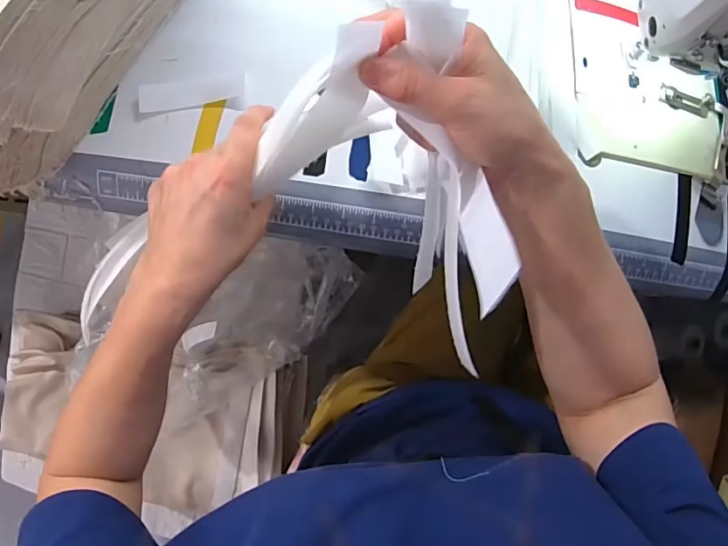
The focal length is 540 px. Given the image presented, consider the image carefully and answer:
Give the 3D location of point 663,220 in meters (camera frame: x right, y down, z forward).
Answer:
(0.282, -0.038, 0.441)

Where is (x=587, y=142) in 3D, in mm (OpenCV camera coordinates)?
(204, -106, 438)

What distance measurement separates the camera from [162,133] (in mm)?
430

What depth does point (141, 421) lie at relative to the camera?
0.353 metres

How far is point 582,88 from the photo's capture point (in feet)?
1.456

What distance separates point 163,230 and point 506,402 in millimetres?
342

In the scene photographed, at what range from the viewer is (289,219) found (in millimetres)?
444

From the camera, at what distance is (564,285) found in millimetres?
325

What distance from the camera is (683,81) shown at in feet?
1.453

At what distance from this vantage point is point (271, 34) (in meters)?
0.426

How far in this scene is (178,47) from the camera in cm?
42.9

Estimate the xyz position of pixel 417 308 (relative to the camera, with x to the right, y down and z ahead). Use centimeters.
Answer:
(6.5, 4.3, 64.7)

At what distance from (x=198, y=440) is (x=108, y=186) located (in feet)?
1.321

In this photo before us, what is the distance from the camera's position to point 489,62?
0.269m
